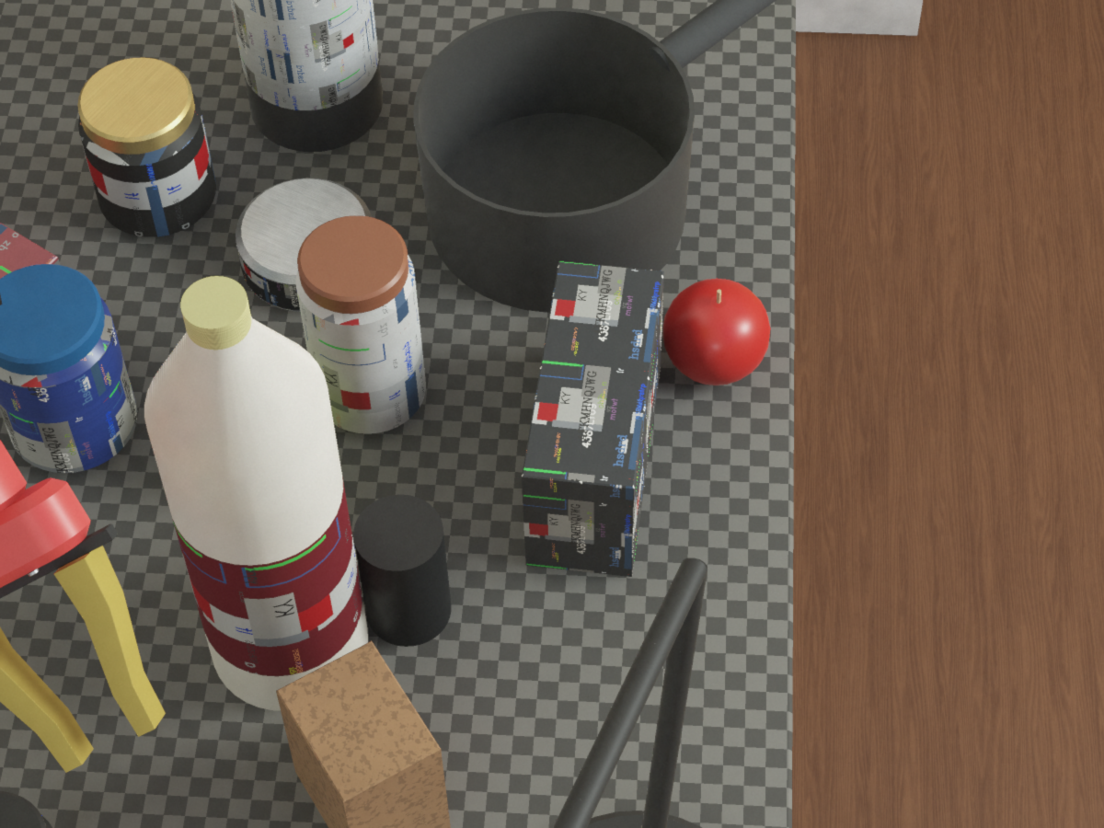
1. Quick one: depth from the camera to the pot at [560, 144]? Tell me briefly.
About 1.50 m.
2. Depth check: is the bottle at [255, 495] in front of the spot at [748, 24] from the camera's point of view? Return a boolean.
True
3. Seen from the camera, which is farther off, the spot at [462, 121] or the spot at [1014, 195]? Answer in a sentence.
That would be the spot at [1014, 195].
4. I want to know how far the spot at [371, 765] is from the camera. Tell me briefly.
1.15 m or so.
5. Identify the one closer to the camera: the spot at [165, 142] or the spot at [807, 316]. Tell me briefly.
Looks like the spot at [165, 142].
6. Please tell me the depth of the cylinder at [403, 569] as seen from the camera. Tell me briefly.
1.23 m or so.
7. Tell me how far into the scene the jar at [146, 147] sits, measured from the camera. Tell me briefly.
Depth: 1.39 m.
